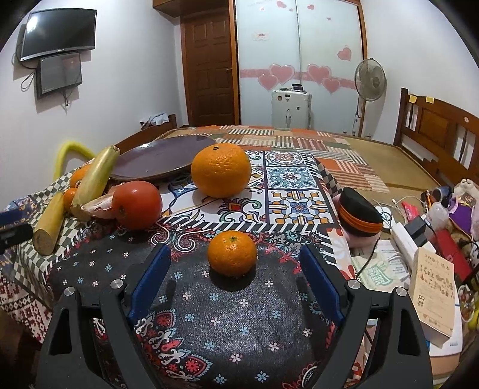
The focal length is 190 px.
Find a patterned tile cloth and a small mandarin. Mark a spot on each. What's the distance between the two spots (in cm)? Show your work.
Patterned tile cloth: pixel (287, 191), depth: about 21.4 cm
Small mandarin: pixel (232, 253), depth: about 11.2 cm
Gap in the image plane: about 7.7 cm
Depth gap = 21.4 - 11.2 = 10.2 cm
Distance = sqrt(gap in the image plane^2 + depth gap^2) = sqrt(7.7^2 + 10.2^2) = 12.8 cm
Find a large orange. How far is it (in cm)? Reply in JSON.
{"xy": [220, 170], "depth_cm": 17.9}
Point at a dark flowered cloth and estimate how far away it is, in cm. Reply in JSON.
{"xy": [227, 323], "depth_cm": 9.4}
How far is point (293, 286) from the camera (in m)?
0.114
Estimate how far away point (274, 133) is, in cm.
112.1
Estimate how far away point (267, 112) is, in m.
1.951
